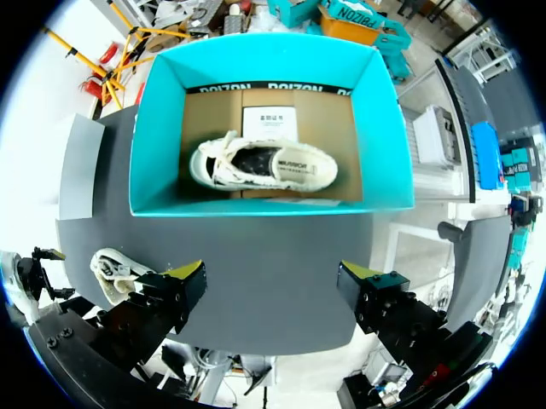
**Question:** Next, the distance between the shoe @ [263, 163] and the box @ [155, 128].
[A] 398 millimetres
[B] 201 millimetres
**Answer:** [B] 201 millimetres

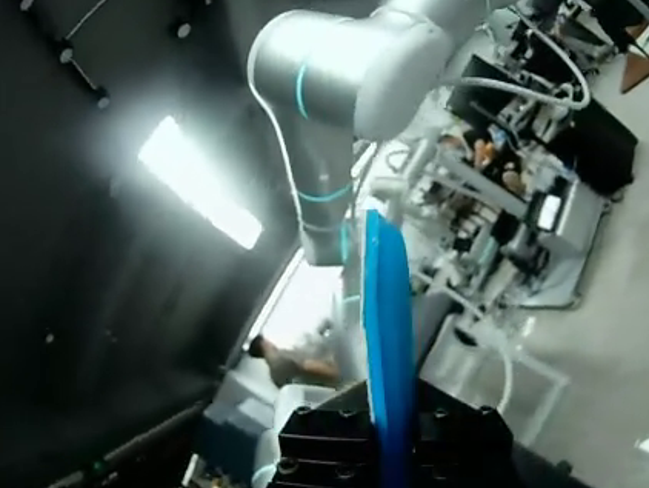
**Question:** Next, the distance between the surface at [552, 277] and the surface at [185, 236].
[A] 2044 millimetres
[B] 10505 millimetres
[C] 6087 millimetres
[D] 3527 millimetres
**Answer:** [D] 3527 millimetres

